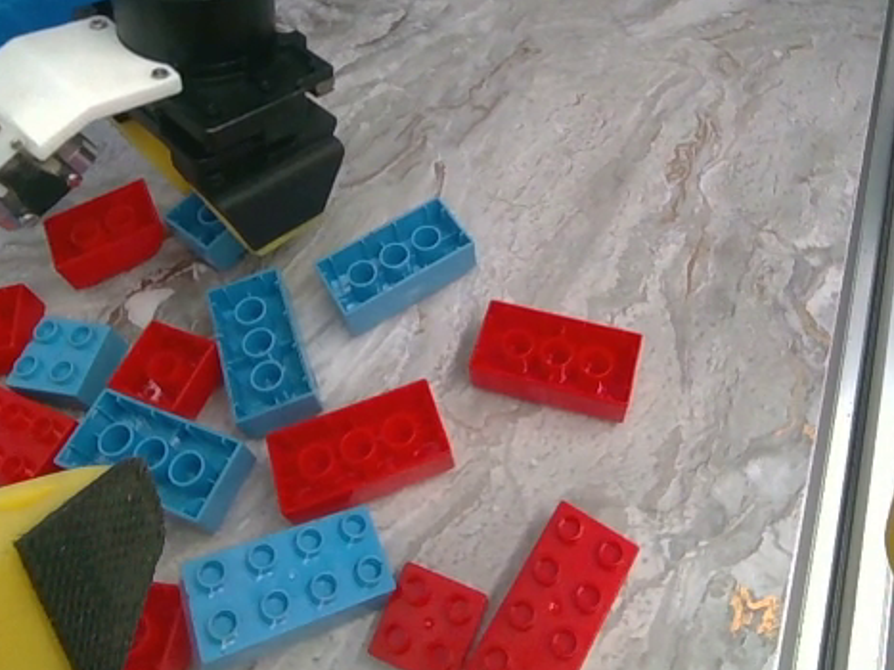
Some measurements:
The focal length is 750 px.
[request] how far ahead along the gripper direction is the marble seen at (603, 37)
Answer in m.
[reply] 0.374
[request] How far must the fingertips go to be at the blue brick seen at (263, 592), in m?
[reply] 0.185
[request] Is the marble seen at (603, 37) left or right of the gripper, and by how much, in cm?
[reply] right 5.2
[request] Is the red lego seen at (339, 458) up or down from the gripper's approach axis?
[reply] down
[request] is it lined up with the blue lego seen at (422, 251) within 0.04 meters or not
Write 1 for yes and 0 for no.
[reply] 0
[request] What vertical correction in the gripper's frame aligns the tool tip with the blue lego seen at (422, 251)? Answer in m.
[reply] down 0.079
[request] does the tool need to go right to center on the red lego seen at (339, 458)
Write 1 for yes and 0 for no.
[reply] 0
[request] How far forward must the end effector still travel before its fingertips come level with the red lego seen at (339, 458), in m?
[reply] 0.147
